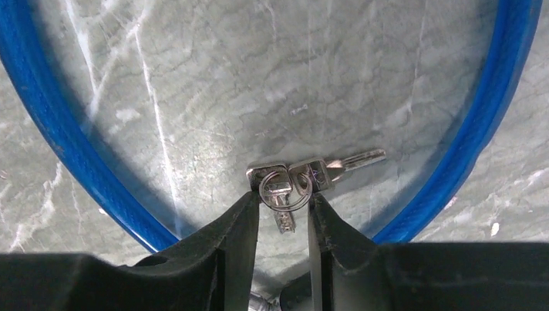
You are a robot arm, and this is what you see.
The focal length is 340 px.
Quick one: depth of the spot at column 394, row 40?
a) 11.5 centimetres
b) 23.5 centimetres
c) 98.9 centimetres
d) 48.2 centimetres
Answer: a
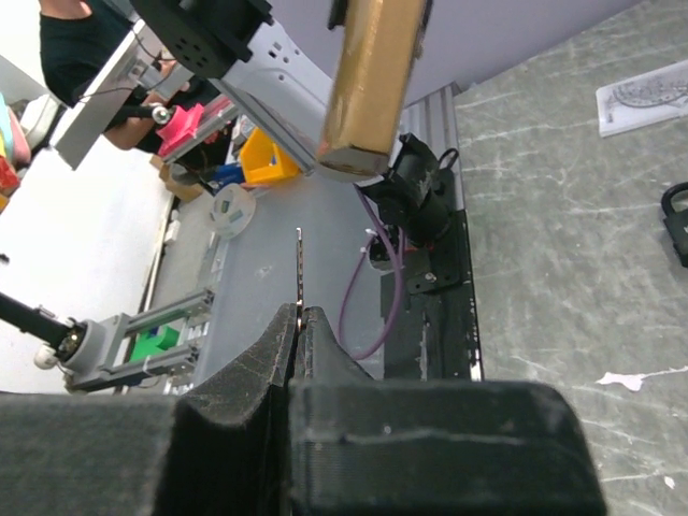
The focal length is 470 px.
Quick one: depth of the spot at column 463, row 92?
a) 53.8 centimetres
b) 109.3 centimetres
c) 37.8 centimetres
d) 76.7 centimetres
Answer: d
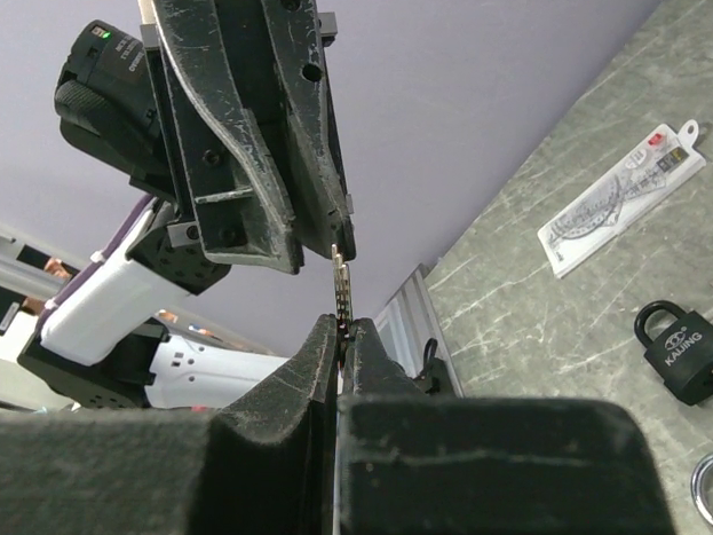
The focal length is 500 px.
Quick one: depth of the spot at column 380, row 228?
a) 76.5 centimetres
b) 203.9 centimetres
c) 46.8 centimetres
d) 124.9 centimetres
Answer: a
